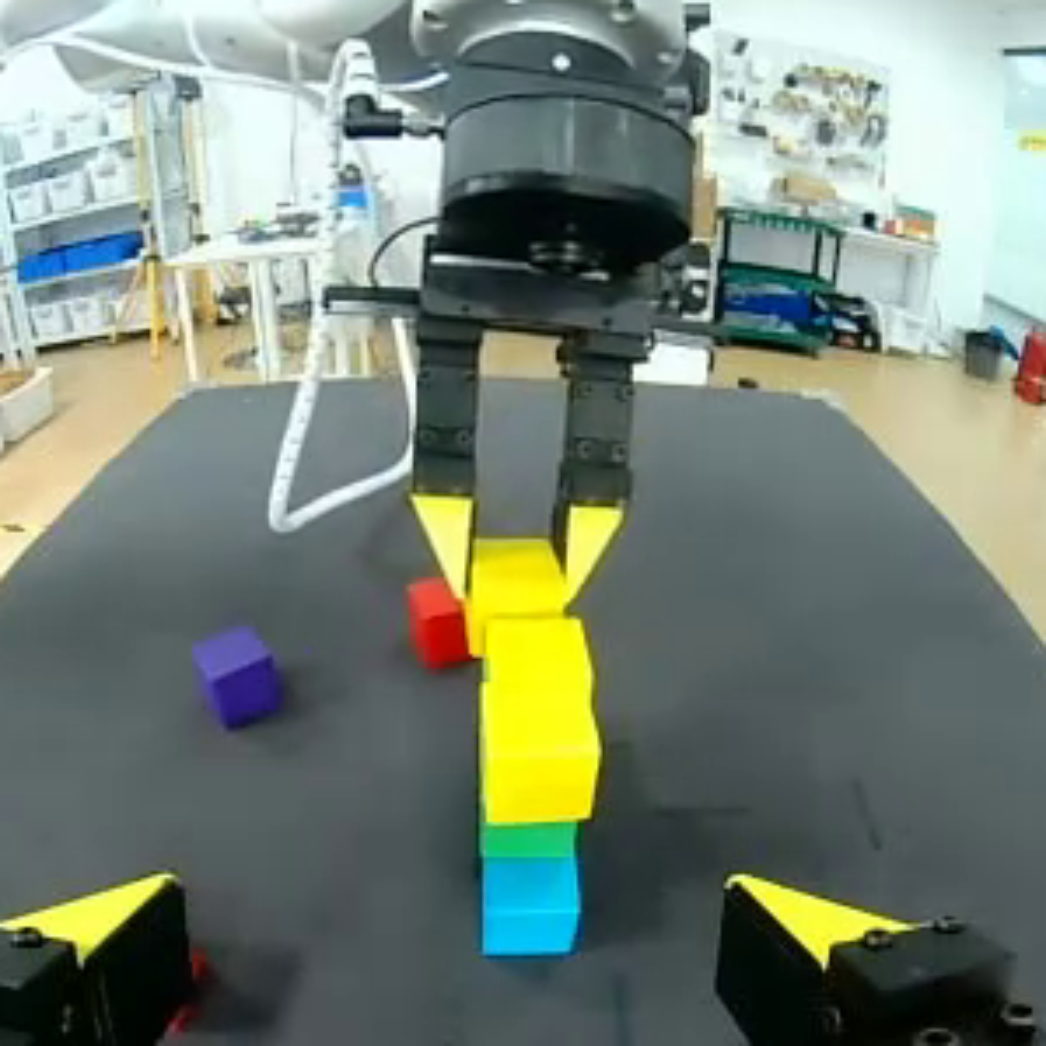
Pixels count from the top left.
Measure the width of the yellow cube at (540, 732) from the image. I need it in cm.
The yellow cube at (540, 732): about 3.0 cm.
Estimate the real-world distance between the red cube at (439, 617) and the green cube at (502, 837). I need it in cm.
Around 14.0 cm, point to point.
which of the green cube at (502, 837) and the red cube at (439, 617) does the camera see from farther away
The red cube is further away.
